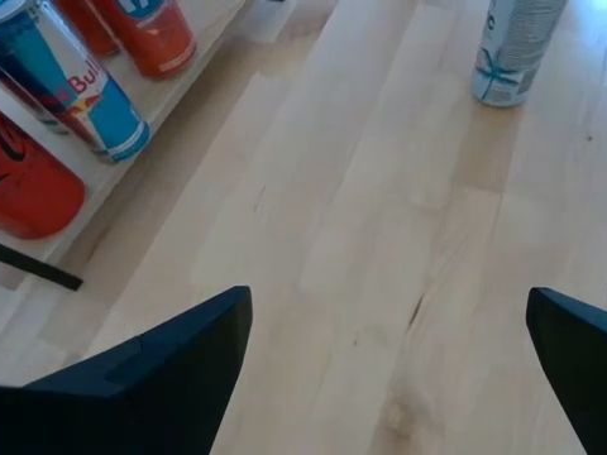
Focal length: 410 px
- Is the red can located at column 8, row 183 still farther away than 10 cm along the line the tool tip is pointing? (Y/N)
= Y.
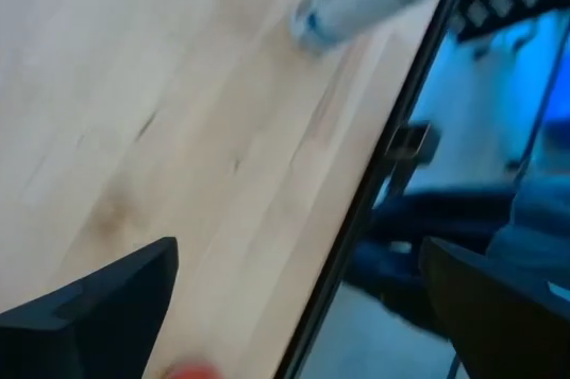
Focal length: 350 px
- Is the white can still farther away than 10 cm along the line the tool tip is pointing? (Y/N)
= Y.
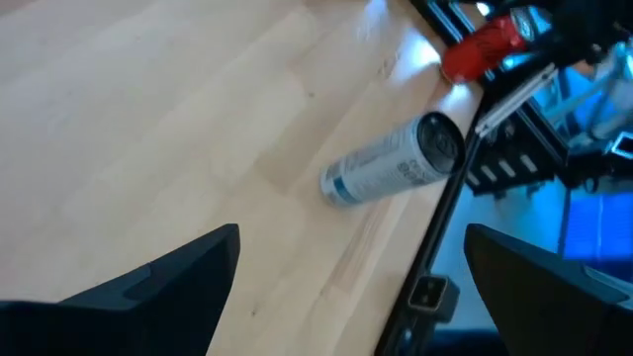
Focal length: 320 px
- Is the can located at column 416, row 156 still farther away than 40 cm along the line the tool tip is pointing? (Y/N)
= N.
